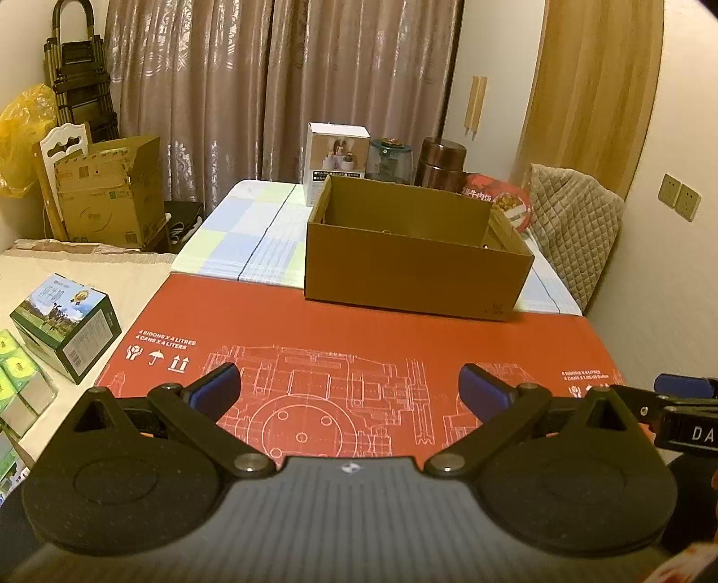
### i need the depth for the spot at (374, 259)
Roughly 0.459 m.

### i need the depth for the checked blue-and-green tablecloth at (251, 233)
Roughly 0.648 m.

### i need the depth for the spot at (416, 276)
Roughly 0.472 m.

